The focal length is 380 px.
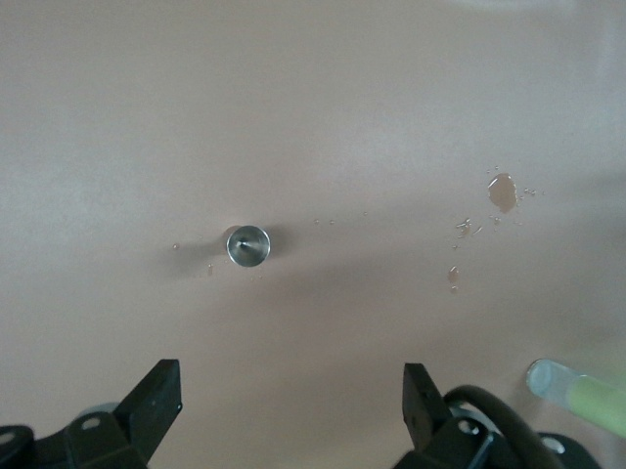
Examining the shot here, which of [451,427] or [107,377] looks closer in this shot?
[451,427]

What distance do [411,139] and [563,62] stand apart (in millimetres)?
364

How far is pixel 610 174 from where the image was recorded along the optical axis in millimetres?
760

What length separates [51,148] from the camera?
18.04 inches

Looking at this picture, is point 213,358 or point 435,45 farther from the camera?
point 435,45

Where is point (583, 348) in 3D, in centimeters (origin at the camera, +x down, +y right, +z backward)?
(22.4, 54.7, -76.8)

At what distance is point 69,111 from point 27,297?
234 mm

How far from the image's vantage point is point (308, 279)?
1.883ft

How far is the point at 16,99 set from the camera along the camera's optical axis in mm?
444

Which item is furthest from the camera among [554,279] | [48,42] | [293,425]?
[554,279]

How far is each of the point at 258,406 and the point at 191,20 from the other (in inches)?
21.63

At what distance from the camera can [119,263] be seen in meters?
0.490

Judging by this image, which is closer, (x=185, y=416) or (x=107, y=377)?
(x=107, y=377)

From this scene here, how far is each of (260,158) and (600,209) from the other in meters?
0.690

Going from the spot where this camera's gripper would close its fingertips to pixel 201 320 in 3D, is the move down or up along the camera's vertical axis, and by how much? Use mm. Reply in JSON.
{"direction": "down", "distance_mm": 52}

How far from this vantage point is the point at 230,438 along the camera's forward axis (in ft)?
1.804

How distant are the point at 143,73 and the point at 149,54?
2.7 cm

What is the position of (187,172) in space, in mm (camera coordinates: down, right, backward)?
(-89, -173, -509)

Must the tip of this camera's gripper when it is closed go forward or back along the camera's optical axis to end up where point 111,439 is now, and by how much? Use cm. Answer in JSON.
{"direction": "back", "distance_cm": 6.5}

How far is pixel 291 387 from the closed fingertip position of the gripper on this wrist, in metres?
0.444

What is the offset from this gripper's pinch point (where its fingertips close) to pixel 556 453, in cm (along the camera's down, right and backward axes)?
(-0.8, 7.0, 7.0)

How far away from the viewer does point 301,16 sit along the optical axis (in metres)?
0.543

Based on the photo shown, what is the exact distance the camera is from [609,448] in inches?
31.83

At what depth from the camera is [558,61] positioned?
699 millimetres

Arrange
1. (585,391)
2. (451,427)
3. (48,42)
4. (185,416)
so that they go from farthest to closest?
(585,391)
(185,416)
(48,42)
(451,427)

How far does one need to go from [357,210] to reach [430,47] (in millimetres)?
295

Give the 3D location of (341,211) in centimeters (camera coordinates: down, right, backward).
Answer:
(-4.2, 4.0, -58.3)
